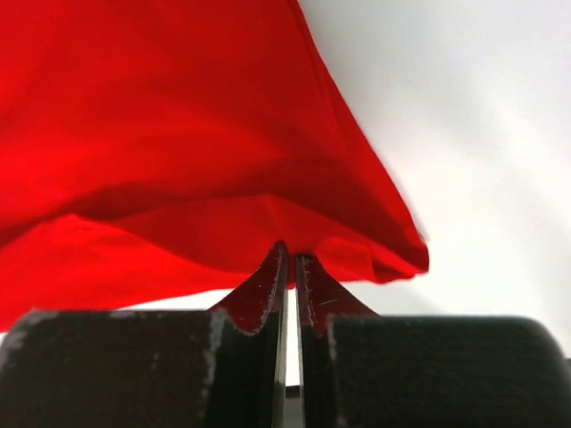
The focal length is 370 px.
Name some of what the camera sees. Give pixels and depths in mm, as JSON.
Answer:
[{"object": "red t-shirt", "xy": [155, 127], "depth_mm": 184}]

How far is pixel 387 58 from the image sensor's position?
0.477ft

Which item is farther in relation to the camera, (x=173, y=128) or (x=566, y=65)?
(x=173, y=128)

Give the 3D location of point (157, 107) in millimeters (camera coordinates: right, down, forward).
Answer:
(-62, -52, 177)

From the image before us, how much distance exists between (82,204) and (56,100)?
0.06m

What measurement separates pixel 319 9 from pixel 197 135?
0.08 m

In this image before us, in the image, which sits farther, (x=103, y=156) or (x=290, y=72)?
(x=103, y=156)

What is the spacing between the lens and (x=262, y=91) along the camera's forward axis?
0.527ft

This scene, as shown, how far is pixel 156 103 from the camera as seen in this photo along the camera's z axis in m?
0.18

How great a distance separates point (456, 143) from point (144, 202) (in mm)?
168

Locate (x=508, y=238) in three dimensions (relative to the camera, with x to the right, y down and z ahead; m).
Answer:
(0.123, 0.013, 0.200)

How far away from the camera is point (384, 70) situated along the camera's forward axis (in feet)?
0.49

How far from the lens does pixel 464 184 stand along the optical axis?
0.18 m

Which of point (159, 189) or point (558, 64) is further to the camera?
point (159, 189)

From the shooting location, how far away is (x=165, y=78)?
16.6 cm

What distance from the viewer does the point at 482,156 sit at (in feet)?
0.55

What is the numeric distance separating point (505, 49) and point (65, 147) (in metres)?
0.21

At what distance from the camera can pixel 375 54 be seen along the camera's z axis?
145 mm
